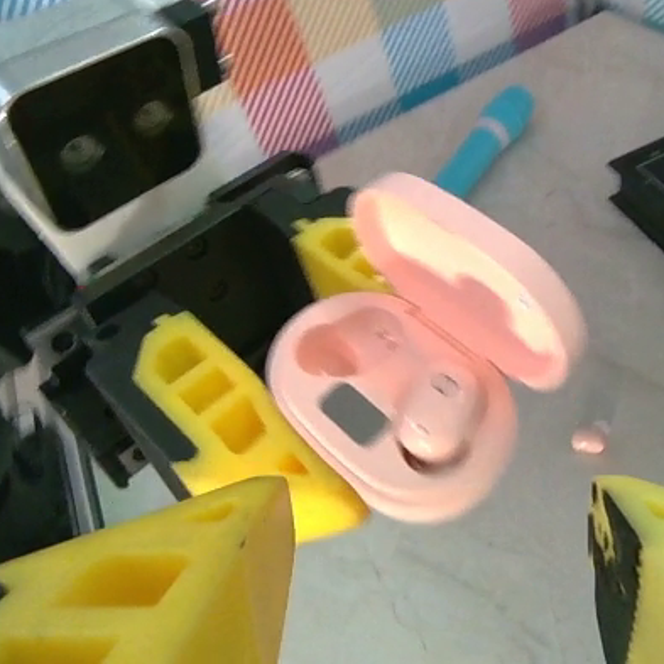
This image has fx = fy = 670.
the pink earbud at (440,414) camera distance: 5 in
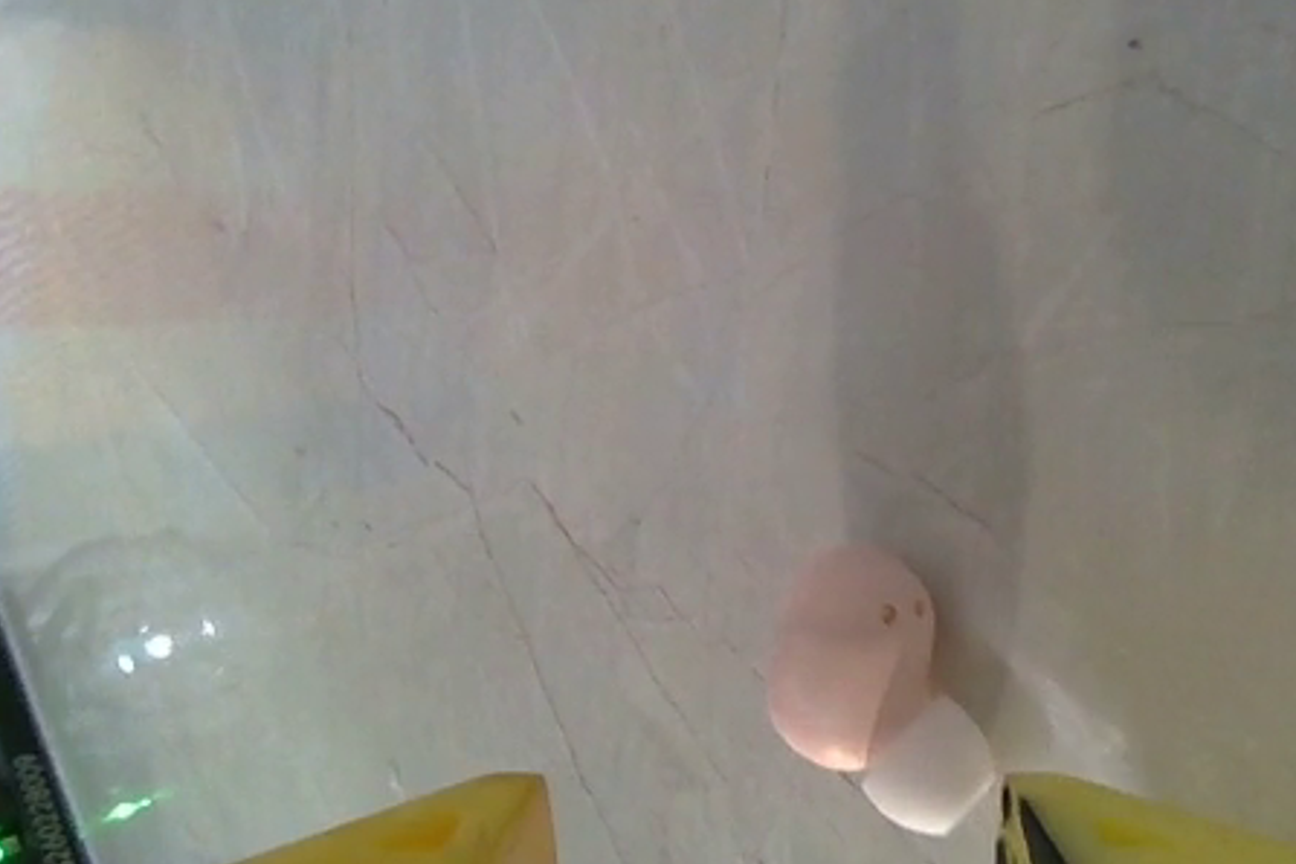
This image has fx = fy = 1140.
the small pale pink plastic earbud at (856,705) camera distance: 4 in
